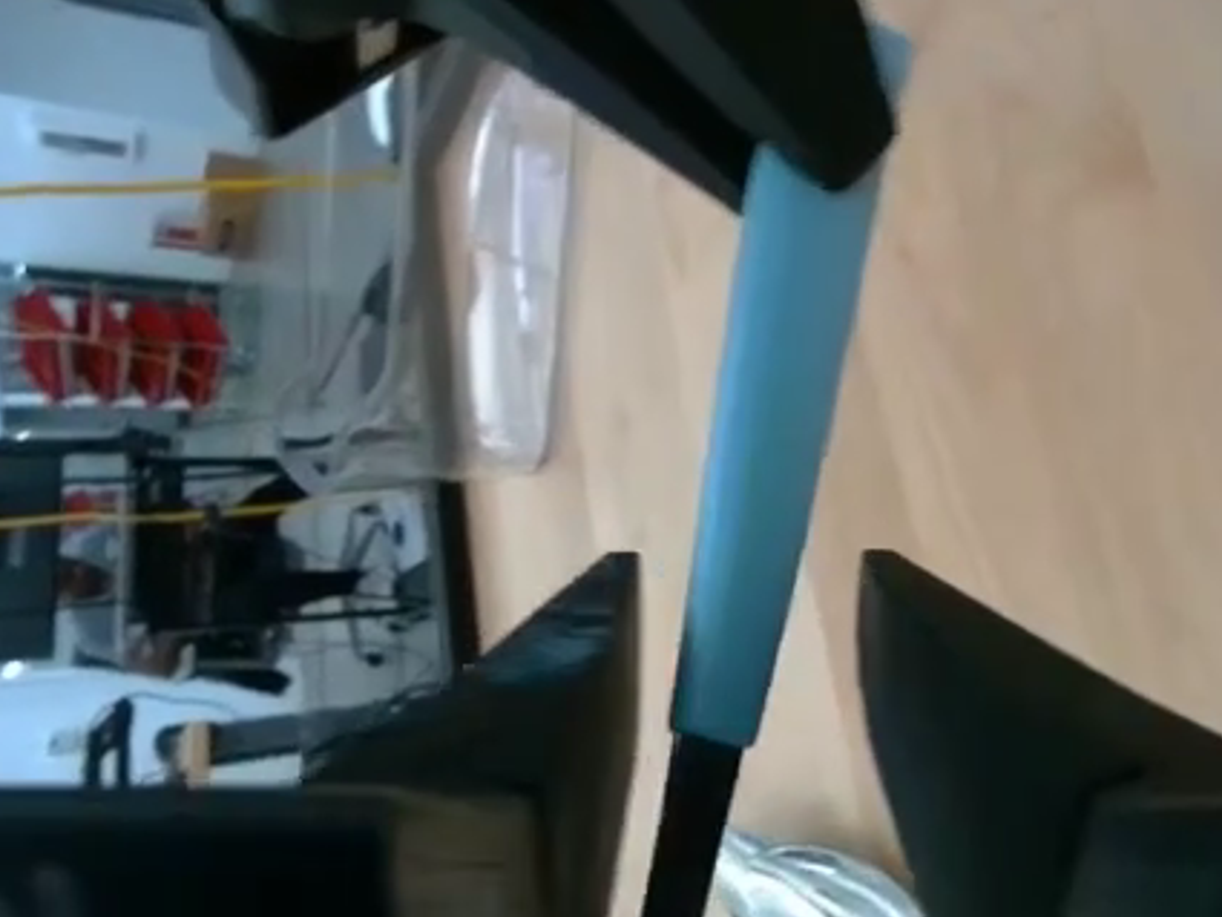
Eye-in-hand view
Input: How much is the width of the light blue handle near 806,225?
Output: 0.5 inches
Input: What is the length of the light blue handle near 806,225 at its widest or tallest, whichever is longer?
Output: 2.3 inches
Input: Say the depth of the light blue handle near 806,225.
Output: 4.0 inches
